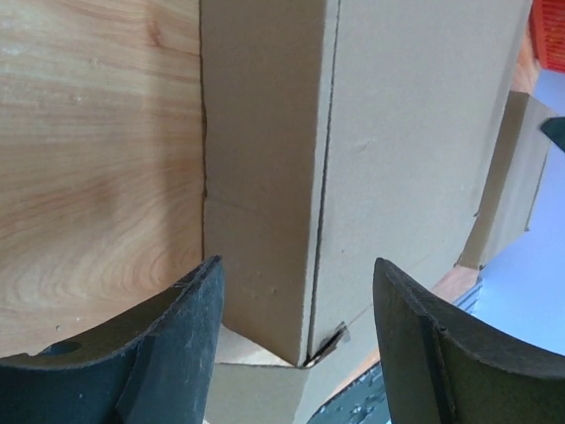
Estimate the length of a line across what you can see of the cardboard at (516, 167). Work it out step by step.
True size ≈ 18.1 cm
Edges: (489, 259), (536, 100)
Size in the image = sqrt((536 - 489)^2 + (259 - 100)^2) = 166 px
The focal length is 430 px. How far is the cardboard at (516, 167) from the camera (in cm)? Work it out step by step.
Distance = focal length * true size / size in the image = 430 * 18.1 / 166 = 46.9 cm
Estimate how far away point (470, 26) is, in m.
0.237
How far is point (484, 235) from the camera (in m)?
0.455
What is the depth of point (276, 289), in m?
0.175
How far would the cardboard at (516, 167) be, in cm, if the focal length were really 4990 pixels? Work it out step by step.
Distance = focal length * true size / size in the image = 4990 * 18.1 / 166 = 544.1 cm
